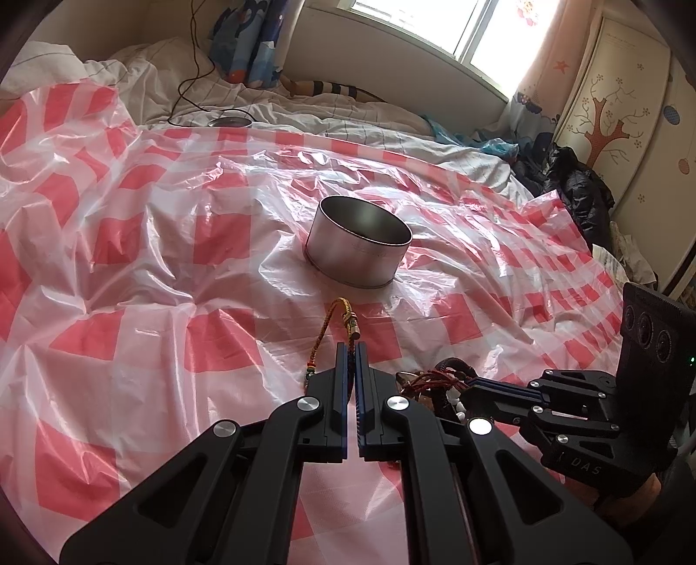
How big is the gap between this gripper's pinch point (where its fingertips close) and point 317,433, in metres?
0.061

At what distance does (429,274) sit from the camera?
30.0 centimetres

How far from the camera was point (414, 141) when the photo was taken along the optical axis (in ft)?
2.335

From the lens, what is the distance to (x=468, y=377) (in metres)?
0.164

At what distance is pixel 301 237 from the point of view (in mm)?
276

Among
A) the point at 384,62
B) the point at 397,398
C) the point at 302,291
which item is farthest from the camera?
the point at 384,62

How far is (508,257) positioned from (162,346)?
0.496 m

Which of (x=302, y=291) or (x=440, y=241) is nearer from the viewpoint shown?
(x=302, y=291)

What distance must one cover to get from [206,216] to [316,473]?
0.235 metres

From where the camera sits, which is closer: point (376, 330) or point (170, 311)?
point (170, 311)

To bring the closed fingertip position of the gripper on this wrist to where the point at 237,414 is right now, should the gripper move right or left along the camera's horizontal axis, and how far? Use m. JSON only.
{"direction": "left", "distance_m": 0.061}

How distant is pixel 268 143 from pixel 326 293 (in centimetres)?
35.4

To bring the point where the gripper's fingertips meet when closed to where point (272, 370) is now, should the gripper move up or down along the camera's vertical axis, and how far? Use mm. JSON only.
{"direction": "down", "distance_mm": 23}

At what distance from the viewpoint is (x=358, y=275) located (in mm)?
243

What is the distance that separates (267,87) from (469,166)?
72.3 cm

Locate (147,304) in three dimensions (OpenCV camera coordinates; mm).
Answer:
(-155, 17, 168)

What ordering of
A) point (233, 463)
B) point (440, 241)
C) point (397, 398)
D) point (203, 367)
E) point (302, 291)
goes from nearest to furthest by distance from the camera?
point (233, 463), point (397, 398), point (203, 367), point (302, 291), point (440, 241)

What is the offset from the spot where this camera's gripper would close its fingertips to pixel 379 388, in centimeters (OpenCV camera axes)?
(1.2, 0.3, -4.1)

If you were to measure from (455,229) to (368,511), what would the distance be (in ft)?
1.379

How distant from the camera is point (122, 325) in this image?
13.7 centimetres

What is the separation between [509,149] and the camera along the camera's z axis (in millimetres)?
955

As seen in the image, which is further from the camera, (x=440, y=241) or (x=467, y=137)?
(x=467, y=137)

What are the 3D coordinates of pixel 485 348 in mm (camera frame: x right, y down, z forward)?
(145, 68, 246)

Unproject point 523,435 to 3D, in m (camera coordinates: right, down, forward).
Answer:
(0.102, 0.088, 0.111)

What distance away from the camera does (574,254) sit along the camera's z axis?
1.845ft

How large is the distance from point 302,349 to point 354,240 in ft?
0.323

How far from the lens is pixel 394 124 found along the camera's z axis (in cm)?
83.9
